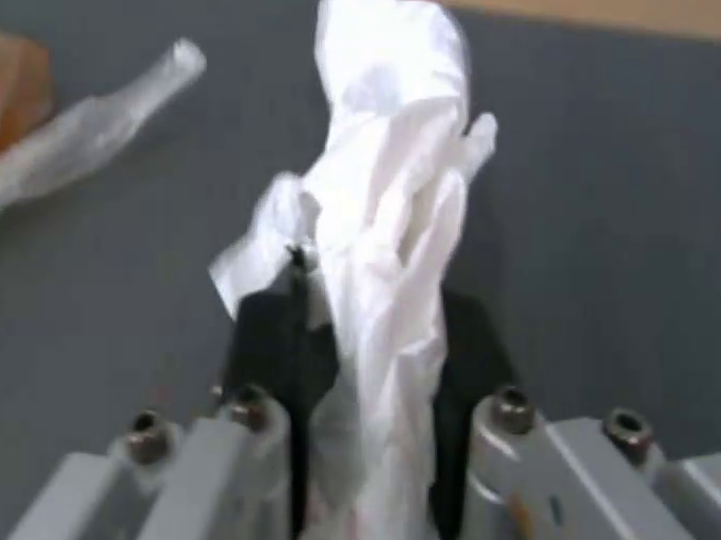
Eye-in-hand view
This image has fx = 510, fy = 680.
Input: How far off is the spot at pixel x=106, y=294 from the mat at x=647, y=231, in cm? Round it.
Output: Around 15 cm.
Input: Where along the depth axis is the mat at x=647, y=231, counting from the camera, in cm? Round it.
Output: Around 15 cm.
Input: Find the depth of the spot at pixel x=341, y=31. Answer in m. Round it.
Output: Around 0.13 m.
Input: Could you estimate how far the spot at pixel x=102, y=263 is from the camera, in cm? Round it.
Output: Around 13 cm.
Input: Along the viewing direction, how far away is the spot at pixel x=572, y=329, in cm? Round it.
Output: Around 13 cm.
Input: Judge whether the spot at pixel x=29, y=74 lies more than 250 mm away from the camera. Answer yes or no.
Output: No.
